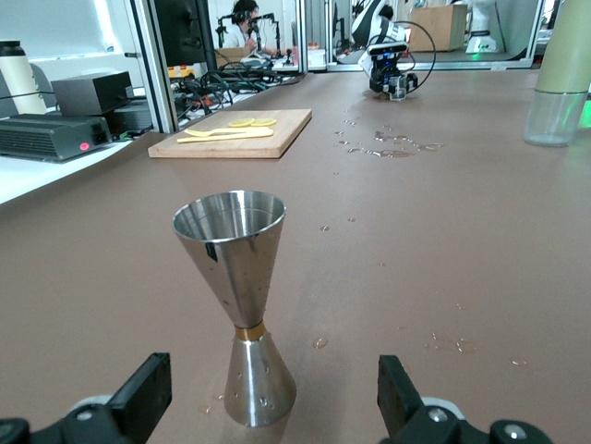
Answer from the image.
> How far back from the lens is the surface at (474, 28)? Answer in m.
Approx. 2.594 m.
> Can you tell me which is farther away, the surface at (512, 332) or the surface at (443, 96)?
The surface at (443, 96).
> I'd like the distance from the camera to the surface at (91, 369). Answer in m.
Approx. 0.225 m.
> Ranking the surface at (264, 122) and the surface at (522, 248) by distance from the camera, which comes out farther?
The surface at (264, 122).
> Give the 3D distance separating the surface at (512, 332) and the surface at (522, 248). Answer in m.
Approx. 0.119 m.
> Tell me the distance between the camera and the surface at (312, 99). Answer in m.
Approx. 1.117 m.
